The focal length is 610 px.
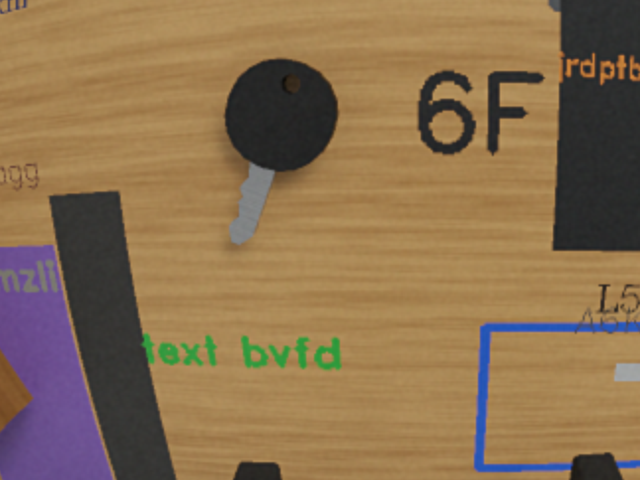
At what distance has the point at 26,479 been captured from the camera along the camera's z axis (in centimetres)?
17.7

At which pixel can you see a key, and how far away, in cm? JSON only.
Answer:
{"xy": [275, 129], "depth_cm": 12.6}

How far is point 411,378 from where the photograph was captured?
0.462 ft

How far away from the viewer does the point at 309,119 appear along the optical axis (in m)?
0.124

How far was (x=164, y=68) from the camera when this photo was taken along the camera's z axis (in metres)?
0.130

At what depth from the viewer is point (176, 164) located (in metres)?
0.136

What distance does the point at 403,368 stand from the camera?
5.52 inches

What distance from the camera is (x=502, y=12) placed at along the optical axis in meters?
0.114
